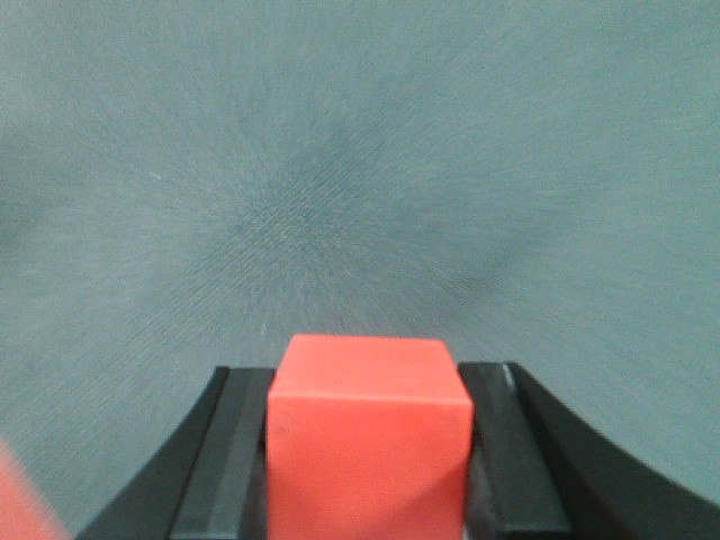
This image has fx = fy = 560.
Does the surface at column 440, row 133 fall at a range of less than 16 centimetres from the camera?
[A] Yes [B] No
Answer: [B] No
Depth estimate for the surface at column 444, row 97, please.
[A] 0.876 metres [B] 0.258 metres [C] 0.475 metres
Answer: [B] 0.258 metres
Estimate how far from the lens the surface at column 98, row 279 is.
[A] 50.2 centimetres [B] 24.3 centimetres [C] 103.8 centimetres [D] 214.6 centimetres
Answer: [B] 24.3 centimetres
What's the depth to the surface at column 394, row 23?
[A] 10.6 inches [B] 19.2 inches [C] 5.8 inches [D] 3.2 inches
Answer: [A] 10.6 inches
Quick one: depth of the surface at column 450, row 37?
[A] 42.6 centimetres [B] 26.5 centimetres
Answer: [B] 26.5 centimetres
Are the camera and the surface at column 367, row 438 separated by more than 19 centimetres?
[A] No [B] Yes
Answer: [A] No
